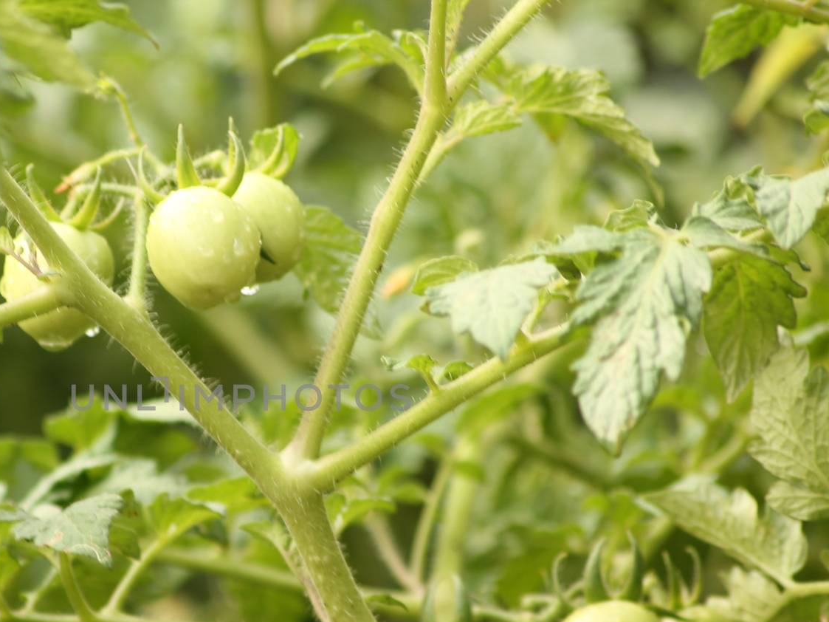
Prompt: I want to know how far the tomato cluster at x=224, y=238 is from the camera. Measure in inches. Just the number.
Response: 19.2

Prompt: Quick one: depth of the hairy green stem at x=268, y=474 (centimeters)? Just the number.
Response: 50.6

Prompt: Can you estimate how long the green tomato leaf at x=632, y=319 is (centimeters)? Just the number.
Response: 5.7

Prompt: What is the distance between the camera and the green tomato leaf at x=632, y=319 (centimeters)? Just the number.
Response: 45.0

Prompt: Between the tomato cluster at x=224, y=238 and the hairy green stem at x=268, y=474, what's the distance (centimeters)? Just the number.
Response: 7.1

